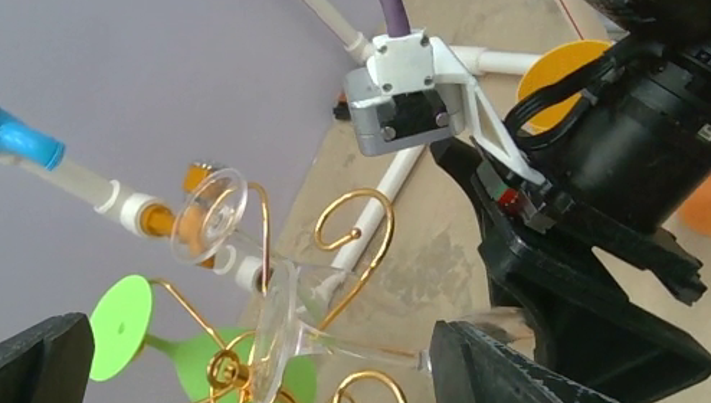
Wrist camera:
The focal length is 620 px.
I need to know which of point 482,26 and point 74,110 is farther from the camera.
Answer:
Point 482,26 is more distant.
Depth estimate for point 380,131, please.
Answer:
The depth is 0.234 m.
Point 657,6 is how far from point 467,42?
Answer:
It's about 0.675 m.
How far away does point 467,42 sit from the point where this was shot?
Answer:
Point 467,42 sits about 0.853 m away.
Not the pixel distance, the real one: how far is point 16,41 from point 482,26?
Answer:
I get 0.571 m.
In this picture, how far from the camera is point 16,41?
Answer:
It's 0.619 m away.
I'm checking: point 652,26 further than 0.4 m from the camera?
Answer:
No
